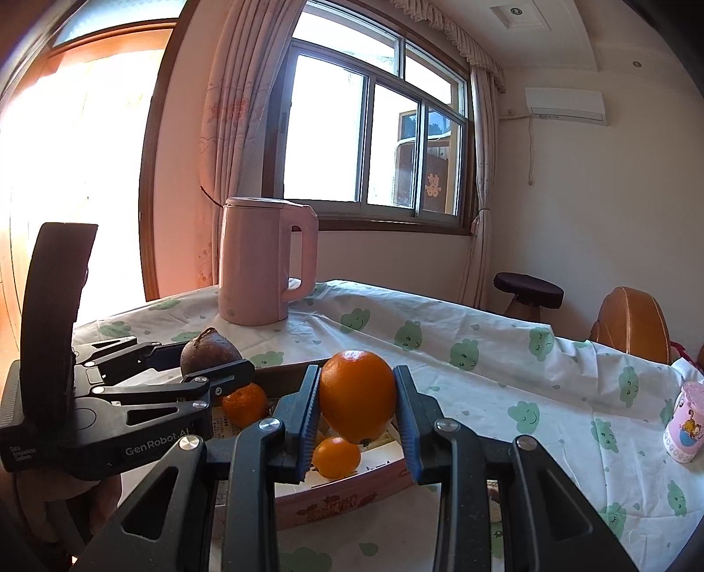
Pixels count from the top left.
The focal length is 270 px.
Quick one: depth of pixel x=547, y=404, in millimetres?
Depth: 273 mm.
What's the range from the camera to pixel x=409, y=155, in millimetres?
Its depth is about 1693 mm.
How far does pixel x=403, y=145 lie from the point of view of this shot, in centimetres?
Approximately 162.9 cm.
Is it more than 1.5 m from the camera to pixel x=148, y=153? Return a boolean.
False
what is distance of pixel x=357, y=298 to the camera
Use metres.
I'd estimate 0.478 m.
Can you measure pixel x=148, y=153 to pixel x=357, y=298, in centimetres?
I'd say 100.5 cm.
